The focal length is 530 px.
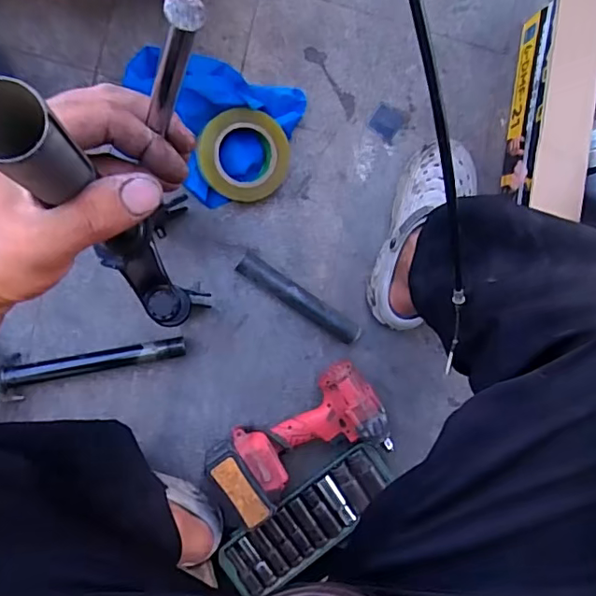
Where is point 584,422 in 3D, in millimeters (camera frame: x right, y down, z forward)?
(169, 74, 312)

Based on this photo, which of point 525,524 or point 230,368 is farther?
point 230,368

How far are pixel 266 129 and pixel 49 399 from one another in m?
0.481

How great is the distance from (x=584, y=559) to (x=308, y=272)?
53.2cm

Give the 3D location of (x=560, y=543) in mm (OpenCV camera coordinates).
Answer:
(164, 154, 331)

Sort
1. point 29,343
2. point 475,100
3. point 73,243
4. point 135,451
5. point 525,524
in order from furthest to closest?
point 475,100, point 29,343, point 135,451, point 525,524, point 73,243

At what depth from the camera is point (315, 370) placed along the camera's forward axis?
2.580 ft

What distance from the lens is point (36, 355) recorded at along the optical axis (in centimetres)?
74.4

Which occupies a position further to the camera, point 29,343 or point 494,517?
point 29,343

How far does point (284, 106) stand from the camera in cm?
76.5

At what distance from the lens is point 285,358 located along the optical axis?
78.9 cm

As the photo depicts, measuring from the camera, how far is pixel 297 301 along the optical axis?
0.766 metres

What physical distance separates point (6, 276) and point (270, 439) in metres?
0.543

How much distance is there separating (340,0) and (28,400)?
0.748 metres

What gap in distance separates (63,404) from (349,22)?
707mm

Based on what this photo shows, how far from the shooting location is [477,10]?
32.97 inches

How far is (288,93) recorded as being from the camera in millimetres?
764

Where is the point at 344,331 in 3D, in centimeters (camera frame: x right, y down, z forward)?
(6.7, 4.8, 77.0)

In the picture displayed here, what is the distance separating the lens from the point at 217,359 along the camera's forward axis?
0.777 m

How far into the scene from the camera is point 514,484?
348 millimetres

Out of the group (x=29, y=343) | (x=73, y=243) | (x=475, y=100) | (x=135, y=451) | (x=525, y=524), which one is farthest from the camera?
(x=475, y=100)

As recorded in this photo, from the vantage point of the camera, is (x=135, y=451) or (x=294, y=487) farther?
(x=294, y=487)

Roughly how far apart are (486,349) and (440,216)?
0.257 meters
